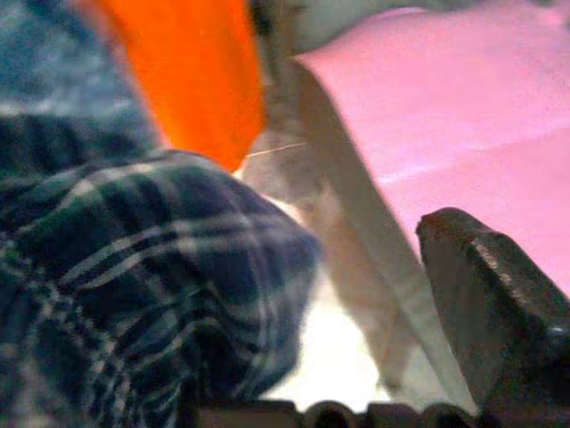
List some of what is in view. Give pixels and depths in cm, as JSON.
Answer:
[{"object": "plaid fabric", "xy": [134, 267], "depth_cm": 8.1}]

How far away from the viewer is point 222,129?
2.764 feet

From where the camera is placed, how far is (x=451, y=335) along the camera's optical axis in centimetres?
7.9

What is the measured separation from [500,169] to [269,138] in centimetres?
75.3

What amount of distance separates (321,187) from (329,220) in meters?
0.10

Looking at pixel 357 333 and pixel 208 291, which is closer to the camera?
pixel 208 291

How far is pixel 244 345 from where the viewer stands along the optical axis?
0.280 feet

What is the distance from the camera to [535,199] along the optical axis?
37.8 cm

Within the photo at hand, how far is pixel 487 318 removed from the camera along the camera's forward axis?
6.4 cm

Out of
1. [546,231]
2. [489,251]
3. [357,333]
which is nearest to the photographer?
[489,251]

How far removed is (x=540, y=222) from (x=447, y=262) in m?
0.36

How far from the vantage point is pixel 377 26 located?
0.54 meters

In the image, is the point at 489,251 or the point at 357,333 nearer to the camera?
the point at 489,251

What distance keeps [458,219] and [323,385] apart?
0.71m

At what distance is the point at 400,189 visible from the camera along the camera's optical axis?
0.40 m

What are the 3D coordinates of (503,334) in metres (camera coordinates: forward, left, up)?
(0.060, -0.036, -0.021)

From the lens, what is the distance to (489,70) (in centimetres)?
48.1

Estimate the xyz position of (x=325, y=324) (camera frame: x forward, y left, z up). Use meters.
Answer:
(0.770, -0.086, -0.243)
